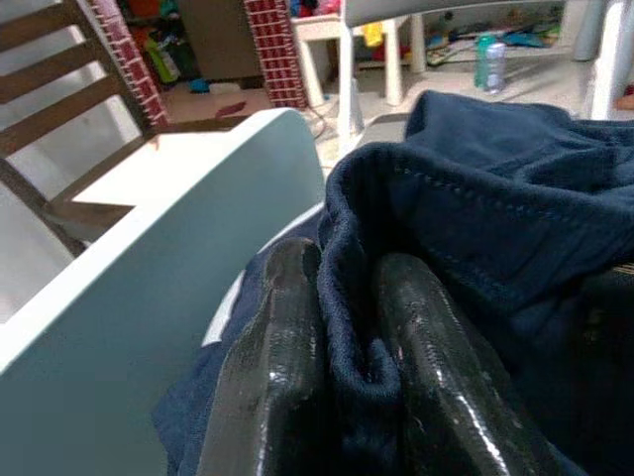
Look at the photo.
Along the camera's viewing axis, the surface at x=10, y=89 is 31.3 inches out.
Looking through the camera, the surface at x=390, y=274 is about 3.0 inches away.
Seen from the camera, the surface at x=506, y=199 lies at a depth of 3.4 inches.
